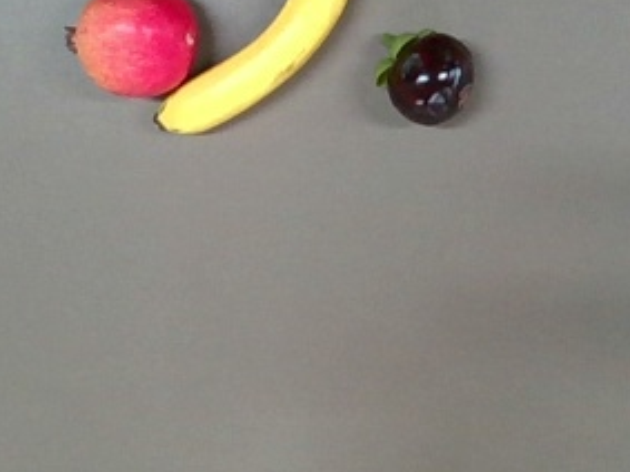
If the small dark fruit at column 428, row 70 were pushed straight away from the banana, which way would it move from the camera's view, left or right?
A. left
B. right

B. right

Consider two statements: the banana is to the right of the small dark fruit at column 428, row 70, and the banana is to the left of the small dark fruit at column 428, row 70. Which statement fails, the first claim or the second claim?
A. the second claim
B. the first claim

B. the first claim

